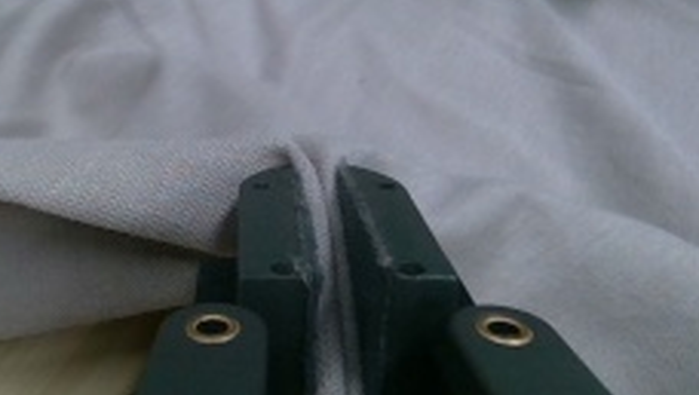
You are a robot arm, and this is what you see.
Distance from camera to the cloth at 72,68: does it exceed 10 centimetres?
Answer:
Yes
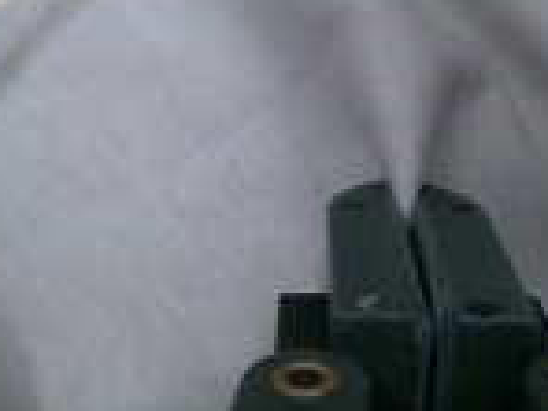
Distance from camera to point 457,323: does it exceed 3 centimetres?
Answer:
Yes
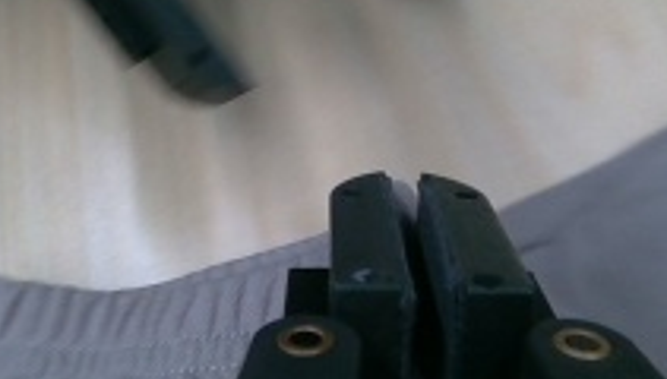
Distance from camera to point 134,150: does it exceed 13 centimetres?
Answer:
Yes
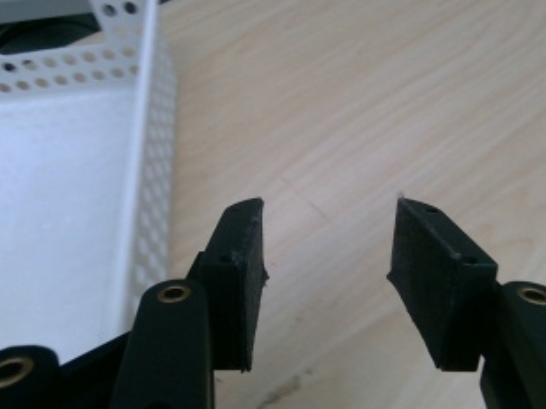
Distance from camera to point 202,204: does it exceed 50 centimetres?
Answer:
No
